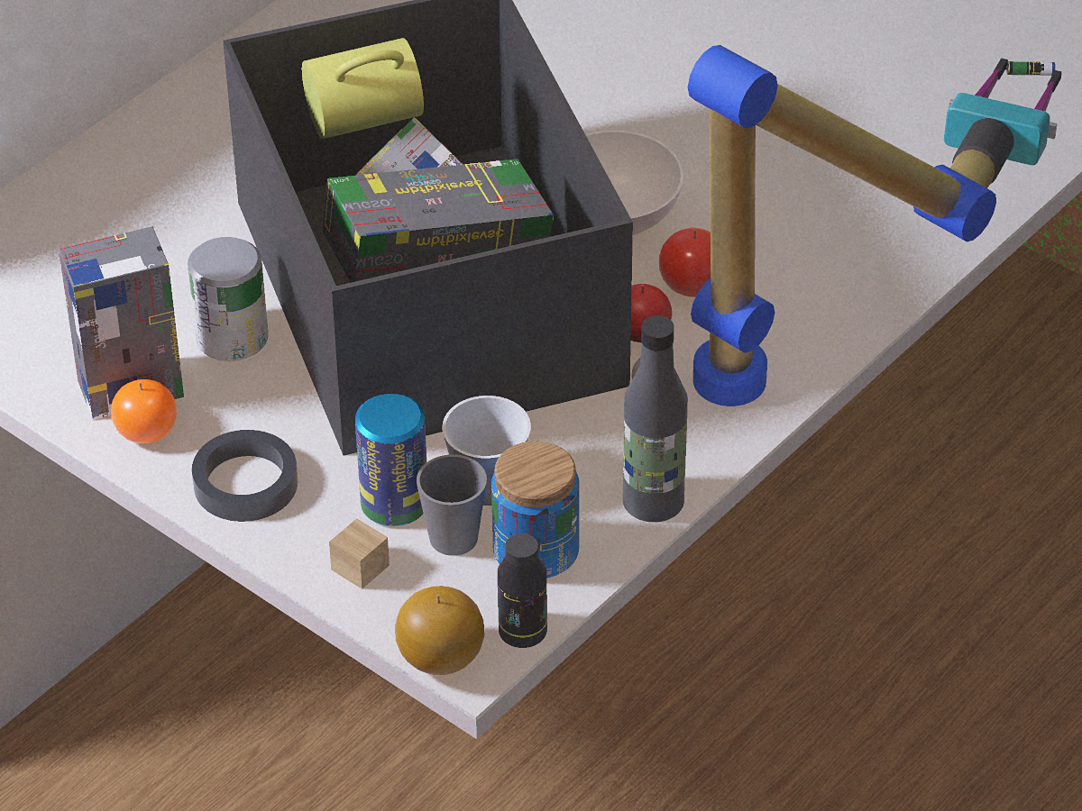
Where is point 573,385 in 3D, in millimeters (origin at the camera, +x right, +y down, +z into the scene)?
(33, -20, 3280)

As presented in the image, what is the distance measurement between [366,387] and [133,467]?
247 mm

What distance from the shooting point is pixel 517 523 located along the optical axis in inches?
120.71

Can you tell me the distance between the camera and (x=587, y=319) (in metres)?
3.223

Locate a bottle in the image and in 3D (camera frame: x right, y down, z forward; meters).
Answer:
(655, 429), at (0.107, 0.022, 3.085)

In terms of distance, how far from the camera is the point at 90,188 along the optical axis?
3.529 meters

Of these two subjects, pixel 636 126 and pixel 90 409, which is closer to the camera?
pixel 90 409

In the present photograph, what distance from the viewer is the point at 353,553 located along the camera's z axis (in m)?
3.094

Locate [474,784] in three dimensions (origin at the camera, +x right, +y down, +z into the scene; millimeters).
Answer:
(-79, 454, 3941)

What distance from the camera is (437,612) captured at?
299.3 cm

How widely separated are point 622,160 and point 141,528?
88.7 cm

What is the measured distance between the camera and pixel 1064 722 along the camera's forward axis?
4.005 meters

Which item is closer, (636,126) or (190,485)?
(190,485)

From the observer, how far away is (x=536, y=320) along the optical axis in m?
3.201

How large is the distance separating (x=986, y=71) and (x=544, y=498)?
0.914 metres

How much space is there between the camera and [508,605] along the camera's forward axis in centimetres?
302.5

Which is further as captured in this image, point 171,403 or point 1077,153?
point 1077,153

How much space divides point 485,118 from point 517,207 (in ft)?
1.039

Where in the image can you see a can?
(228, 298)
